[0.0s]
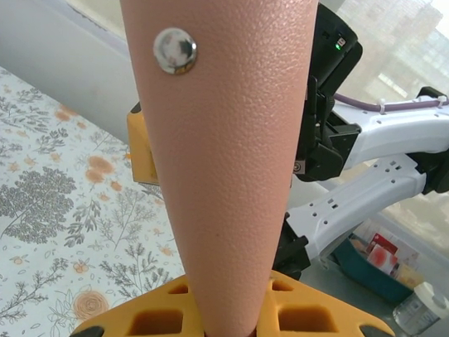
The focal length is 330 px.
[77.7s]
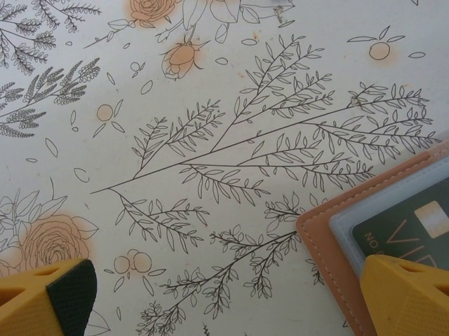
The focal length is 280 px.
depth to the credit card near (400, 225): 10 cm
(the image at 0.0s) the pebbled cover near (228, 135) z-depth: 5 cm
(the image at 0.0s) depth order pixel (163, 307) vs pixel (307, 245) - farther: pixel (307, 245)
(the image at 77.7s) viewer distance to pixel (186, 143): 13 cm
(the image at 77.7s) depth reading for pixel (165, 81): 14 cm
